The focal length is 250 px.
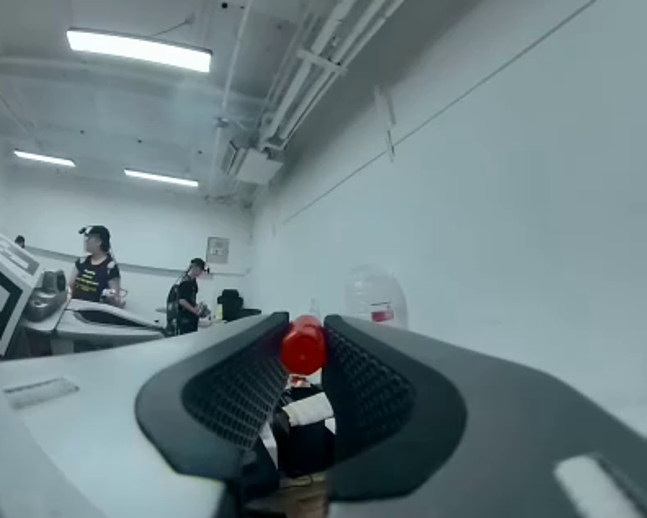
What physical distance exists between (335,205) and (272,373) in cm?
209.8

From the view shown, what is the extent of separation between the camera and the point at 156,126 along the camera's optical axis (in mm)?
2784

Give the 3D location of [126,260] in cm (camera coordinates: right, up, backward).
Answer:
(-372.3, -21.0, -400.2)

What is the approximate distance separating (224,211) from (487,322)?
5032 mm

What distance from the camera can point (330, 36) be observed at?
1126mm

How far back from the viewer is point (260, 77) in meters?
2.26

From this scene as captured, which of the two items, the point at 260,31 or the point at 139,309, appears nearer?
the point at 260,31

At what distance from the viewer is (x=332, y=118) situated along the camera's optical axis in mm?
2182

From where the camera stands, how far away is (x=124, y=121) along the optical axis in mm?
2568

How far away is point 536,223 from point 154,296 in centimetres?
537.5

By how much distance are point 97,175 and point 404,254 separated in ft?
18.09

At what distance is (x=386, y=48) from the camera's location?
4.691 ft

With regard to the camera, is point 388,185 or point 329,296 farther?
point 329,296

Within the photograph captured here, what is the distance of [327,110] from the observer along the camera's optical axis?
7.475 ft

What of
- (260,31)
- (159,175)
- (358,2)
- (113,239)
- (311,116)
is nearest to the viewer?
(358,2)

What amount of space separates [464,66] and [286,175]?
2.73m

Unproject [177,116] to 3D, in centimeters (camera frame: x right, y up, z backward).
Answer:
(-202.3, 185.2, -266.4)

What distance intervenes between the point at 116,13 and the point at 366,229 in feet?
10.08

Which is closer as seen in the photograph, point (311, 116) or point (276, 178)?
point (311, 116)

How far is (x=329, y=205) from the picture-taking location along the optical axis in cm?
223.1

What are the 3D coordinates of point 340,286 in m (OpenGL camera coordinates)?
(0.138, -0.227, -2.032)

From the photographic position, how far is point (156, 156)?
3.50m

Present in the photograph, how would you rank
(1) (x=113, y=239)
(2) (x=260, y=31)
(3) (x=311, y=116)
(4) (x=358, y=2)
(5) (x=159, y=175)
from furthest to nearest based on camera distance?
(1) (x=113, y=239), (5) (x=159, y=175), (3) (x=311, y=116), (2) (x=260, y=31), (4) (x=358, y=2)
